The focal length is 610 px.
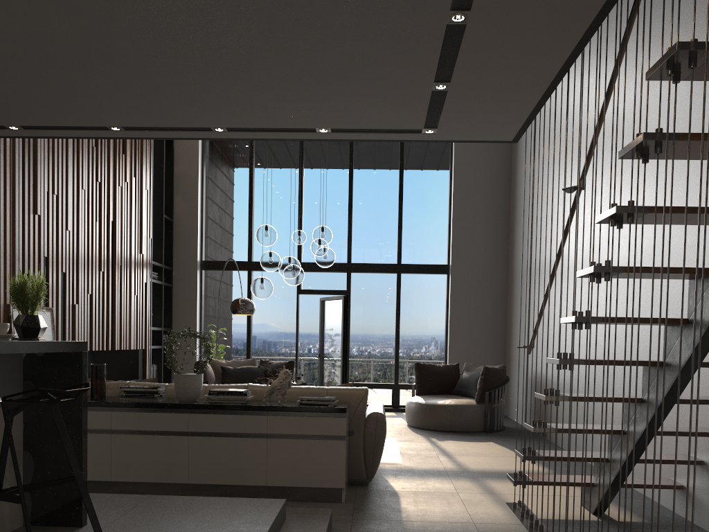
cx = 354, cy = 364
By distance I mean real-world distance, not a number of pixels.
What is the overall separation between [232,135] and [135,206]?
14.7 ft

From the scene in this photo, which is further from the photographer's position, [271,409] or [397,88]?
[271,409]

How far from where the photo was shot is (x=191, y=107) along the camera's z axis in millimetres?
3868

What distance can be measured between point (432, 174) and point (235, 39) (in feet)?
25.6

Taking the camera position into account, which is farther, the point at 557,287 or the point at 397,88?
the point at 557,287

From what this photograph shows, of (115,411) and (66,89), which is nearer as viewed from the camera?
(66,89)

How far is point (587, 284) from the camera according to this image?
6.28 metres

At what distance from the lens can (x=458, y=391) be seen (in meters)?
8.88

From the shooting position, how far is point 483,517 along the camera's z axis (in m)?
4.12

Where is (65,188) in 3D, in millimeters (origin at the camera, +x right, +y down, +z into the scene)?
(-3068, -1867, 6432)

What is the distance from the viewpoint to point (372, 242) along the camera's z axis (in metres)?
10.4

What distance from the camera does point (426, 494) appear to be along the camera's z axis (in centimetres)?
471

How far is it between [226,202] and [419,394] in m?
4.80

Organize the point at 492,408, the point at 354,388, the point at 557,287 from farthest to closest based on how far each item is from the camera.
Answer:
the point at 492,408, the point at 557,287, the point at 354,388

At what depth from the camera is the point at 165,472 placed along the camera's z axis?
14.6 ft

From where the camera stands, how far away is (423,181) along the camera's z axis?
34.0 feet

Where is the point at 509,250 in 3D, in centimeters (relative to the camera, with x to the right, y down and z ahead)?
(257, -189, 1003)

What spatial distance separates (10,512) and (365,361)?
7.90 m

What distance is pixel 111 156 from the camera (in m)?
7.44

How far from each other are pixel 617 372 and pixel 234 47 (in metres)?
4.16

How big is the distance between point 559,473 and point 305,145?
24.0 feet

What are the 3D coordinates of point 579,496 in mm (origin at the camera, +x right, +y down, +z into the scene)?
(1767, 1035, 4767)

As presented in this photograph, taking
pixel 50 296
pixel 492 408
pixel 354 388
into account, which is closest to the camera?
pixel 354 388
